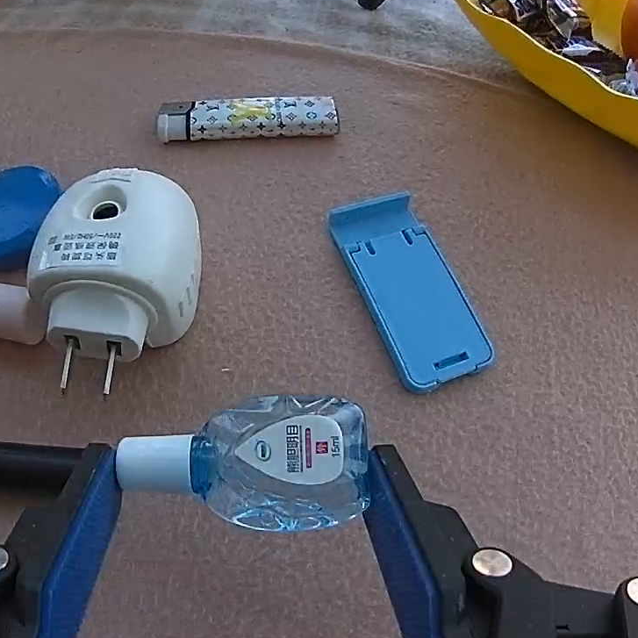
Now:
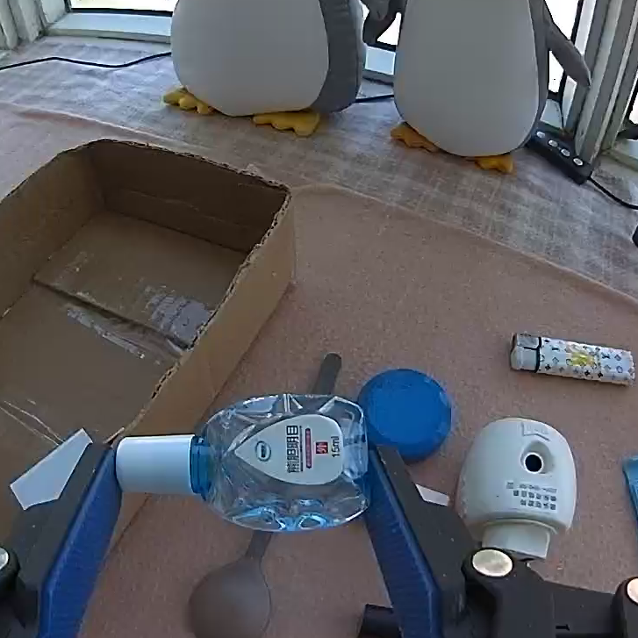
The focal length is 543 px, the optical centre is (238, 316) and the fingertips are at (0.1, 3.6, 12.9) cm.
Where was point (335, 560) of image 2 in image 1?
out of view
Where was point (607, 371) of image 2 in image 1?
[292, 120]
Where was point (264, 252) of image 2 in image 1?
out of view
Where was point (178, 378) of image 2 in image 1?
out of view
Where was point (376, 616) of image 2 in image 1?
out of view
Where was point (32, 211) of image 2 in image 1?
out of view
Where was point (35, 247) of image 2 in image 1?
out of view
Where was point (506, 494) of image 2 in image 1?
[47, 252]
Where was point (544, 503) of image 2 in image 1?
[98, 253]
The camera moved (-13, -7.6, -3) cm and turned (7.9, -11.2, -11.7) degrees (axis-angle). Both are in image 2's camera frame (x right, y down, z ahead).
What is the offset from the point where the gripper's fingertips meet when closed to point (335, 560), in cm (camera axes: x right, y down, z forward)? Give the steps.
Match in image 1: out of view, so can't triangulate
Depth by eye ≈ 22.8 cm
Right of the camera ≈ 4.4 cm
Down from the camera ≈ 11.2 cm
From the fingertips = (right, down, depth) - fingertips = (4.4, 11.2, 22.8) - (0.1, 3.6, 12.9) = (4.3, 7.6, 9.9) cm
Would closing now pinch that exact spot? no
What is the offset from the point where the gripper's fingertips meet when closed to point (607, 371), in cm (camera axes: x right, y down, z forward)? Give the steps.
Match in image 1: (292, 120)
Lens distortion: too large to triangulate
Depth by eye ≈ 25.9 cm
Right of the camera ≈ 21.2 cm
Down from the camera ≈ 3.2 cm
From the fingertips = (right, down, depth) - fingertips = (21.2, 3.2, 25.9) - (0.1, 3.6, 12.9) = (21.1, -0.4, 13.0) cm
Would closing now pinch that exact spot? no
